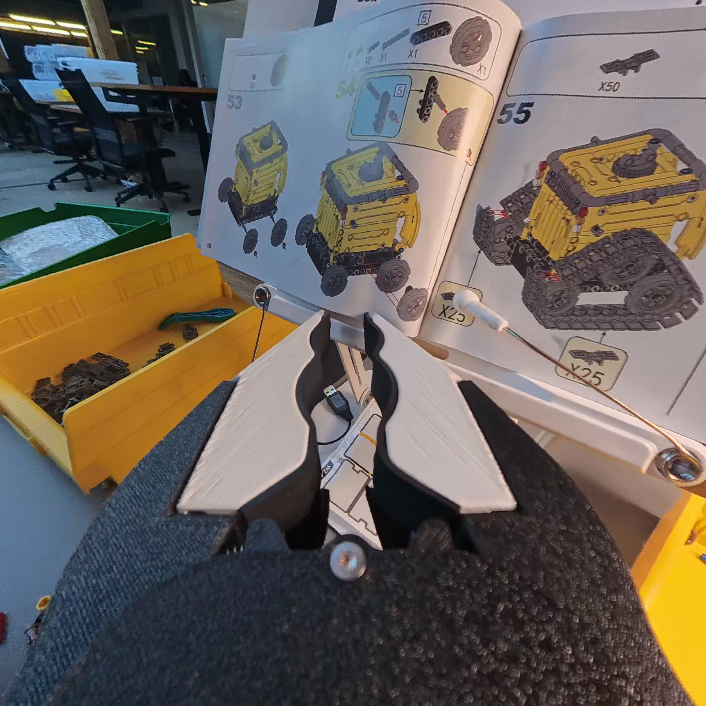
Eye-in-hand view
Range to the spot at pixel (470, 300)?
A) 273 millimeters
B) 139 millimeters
B
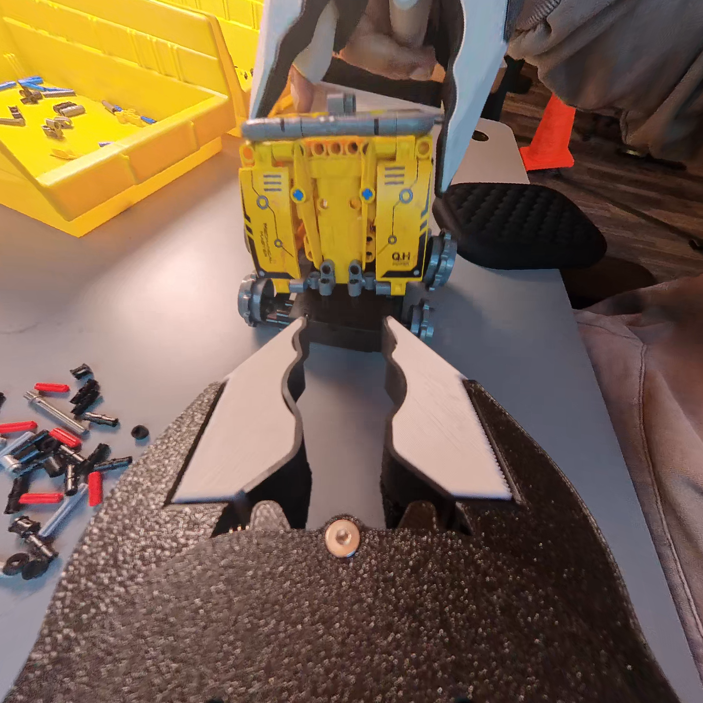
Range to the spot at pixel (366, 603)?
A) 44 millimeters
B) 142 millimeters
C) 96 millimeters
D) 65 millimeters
A
